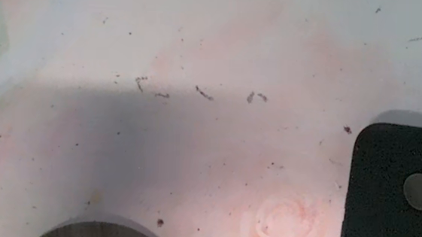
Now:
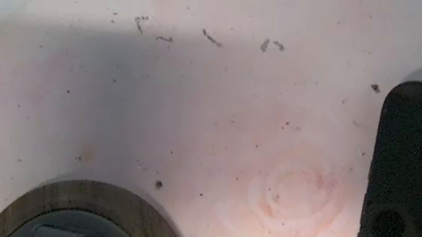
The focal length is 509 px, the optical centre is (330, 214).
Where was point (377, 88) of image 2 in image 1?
[349, 130]
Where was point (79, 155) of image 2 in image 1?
[88, 200]
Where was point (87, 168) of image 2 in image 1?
[96, 211]
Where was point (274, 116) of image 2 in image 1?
[260, 158]
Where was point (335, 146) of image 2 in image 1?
[315, 181]
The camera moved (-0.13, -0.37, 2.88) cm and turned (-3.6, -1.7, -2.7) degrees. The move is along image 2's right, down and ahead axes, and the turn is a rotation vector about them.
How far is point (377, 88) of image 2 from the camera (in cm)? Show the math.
Match in image 1: (349, 130)
Lens distortion: small, but non-square pixels can throw off triangulation
Depth by eye ≈ 20.4 cm
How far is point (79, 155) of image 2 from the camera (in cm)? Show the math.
Match in image 1: (88, 200)
Lens distortion: small
With the camera's turn undone = (88, 200) rotated by (3.6, 1.7, 2.7) degrees = (107, 157)
Shift in x = 107 - 79 = 28 px
Pixels from centre = 107 - 330 = -223 px
Depth = (focal length × move right - pixels from centre × move ahead) / shift = (509 × (-0.13) - (-223) × 2.88) / 28 = (-66.17 - (-642.24)) / 28 = 576.07 / 28 = 20.6 cm
